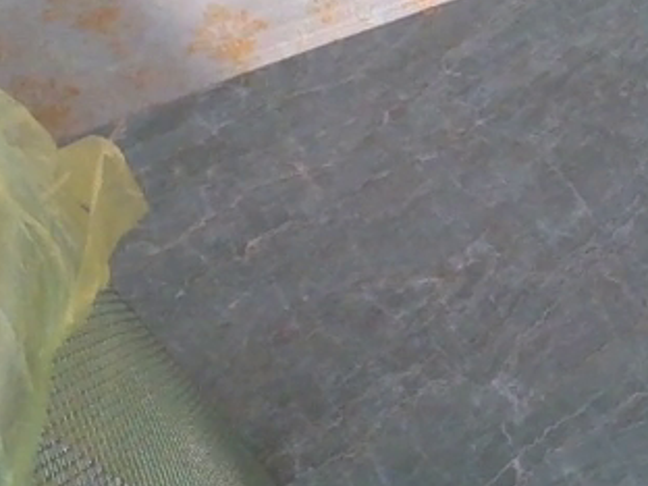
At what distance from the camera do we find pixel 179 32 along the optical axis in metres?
0.57

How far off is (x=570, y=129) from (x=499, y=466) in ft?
0.72

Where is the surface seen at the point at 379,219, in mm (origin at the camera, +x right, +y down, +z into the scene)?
(35, -15, 504)

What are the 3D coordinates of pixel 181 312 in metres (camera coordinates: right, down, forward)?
(-0.086, 0.043, 0.508)

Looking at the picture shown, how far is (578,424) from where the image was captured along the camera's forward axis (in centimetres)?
40.1

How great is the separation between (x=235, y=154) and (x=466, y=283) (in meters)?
0.19

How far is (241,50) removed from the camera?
59.5 cm

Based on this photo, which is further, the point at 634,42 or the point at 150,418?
the point at 634,42

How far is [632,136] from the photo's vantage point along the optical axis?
485 millimetres

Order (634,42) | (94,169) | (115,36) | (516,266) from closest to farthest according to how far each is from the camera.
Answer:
1. (94,169)
2. (516,266)
3. (634,42)
4. (115,36)

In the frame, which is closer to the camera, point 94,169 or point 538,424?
point 94,169

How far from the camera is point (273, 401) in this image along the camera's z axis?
45.7 centimetres

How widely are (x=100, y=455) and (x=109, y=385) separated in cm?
2.0

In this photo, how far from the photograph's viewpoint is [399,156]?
0.53 m

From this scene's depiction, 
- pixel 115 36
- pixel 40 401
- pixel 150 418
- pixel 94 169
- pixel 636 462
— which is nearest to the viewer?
pixel 40 401

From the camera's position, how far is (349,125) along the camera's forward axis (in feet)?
1.81

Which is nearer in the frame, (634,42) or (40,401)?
(40,401)

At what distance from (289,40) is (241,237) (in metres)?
0.16

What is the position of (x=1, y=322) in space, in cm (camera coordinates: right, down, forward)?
(-6.2, 1.5, 16.3)

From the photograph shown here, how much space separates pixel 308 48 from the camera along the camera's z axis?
1.981 ft

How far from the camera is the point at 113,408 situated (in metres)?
0.23

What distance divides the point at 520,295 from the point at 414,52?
21.1cm

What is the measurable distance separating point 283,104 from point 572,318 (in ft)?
0.85
